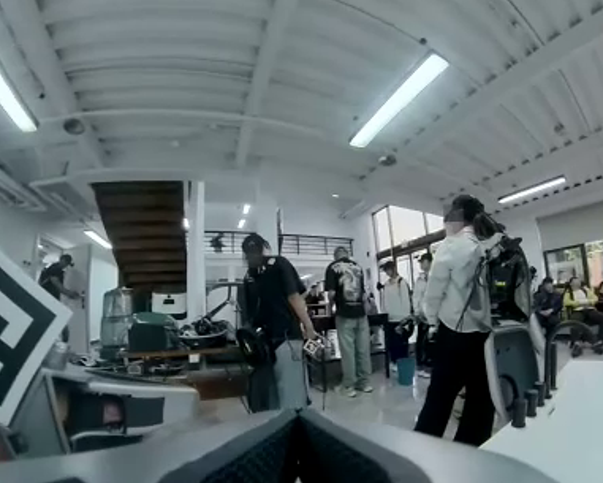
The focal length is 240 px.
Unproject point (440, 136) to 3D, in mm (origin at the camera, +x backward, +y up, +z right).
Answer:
(-2440, 1207, 1521)

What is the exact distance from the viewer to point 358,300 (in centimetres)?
242.1

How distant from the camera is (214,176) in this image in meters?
3.012

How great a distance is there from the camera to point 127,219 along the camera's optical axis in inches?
128.03

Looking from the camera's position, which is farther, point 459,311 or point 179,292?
point 179,292

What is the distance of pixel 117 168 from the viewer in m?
2.497

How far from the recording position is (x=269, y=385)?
1.221 m

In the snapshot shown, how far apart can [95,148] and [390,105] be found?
3.056 m

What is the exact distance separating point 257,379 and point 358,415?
1.137m

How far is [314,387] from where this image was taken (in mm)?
2521

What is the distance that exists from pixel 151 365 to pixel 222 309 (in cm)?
115.8

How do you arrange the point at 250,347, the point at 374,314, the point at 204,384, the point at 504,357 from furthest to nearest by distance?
the point at 374,314 → the point at 204,384 → the point at 250,347 → the point at 504,357

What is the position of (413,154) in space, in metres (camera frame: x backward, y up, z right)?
(-2.805, 1.101, 1.358)

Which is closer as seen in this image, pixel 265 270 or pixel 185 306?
pixel 265 270

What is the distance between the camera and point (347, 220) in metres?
5.662

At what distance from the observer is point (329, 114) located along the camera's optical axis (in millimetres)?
2480

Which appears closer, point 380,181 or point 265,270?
point 265,270

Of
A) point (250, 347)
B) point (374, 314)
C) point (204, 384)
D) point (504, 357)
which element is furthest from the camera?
point (374, 314)

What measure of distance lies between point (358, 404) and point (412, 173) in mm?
3300

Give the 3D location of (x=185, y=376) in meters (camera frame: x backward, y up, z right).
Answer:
(-2.184, -1.431, -1.285)

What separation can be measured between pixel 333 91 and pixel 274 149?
110.2cm

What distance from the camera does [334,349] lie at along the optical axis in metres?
2.743

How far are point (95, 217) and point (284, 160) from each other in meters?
3.684
